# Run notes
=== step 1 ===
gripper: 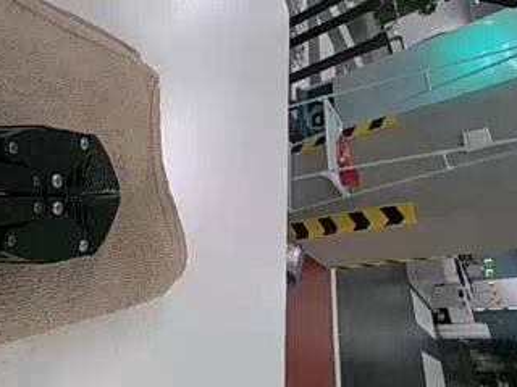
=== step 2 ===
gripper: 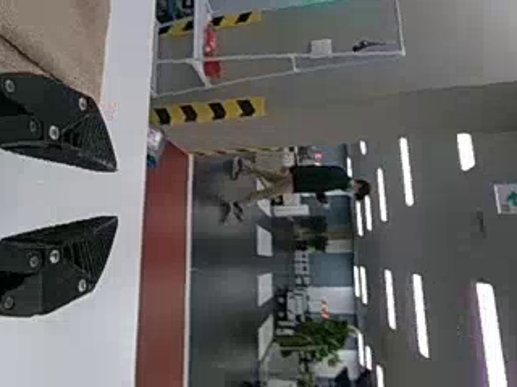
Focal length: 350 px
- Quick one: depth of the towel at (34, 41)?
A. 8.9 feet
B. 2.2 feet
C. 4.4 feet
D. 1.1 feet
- D. 1.1 feet
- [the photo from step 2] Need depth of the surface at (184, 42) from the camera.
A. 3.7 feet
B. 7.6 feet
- B. 7.6 feet
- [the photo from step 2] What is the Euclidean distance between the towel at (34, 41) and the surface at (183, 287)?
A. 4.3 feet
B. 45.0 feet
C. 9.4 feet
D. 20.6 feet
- C. 9.4 feet
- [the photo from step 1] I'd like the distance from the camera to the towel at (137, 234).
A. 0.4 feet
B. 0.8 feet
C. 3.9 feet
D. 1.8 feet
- B. 0.8 feet
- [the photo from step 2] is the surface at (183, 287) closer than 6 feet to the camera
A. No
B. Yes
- A. No
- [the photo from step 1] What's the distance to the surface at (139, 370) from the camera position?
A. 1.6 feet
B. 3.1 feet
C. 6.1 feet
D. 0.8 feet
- D. 0.8 feet
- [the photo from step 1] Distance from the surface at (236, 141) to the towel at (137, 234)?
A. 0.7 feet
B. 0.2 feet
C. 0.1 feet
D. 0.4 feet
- A. 0.7 feet
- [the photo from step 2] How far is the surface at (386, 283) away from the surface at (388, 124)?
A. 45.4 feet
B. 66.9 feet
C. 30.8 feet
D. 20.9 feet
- D. 20.9 feet
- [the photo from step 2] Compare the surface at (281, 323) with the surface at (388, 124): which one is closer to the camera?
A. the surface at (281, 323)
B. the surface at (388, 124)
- B. the surface at (388, 124)
